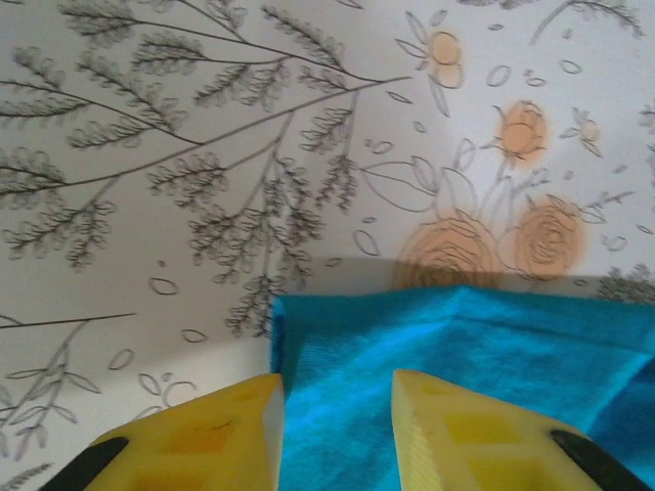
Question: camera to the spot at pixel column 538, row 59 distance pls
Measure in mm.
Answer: 133 millimetres.

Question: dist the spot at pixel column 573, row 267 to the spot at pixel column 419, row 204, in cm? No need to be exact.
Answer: 7 centimetres.

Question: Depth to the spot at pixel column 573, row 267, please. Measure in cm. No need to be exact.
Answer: 14 centimetres.

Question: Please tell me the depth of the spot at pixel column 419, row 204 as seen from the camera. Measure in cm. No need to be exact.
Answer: 12 centimetres.

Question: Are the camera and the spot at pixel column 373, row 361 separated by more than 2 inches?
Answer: Yes.

